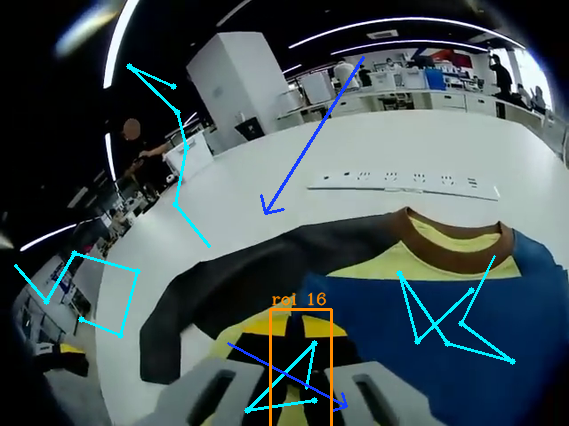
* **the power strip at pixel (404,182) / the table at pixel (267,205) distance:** 21.3 cm.
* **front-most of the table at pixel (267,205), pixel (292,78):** The table at pixel (267,205).
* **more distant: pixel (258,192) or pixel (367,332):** Pixel (258,192).
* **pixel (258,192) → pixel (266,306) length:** 26.1 cm.
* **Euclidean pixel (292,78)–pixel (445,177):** 621.9 cm.
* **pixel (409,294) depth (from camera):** 11.0 cm.
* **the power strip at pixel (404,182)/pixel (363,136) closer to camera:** The power strip at pixel (404,182).
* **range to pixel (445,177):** 18.8 cm.
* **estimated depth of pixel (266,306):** 15.5 cm.
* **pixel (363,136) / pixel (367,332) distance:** 44.2 cm.
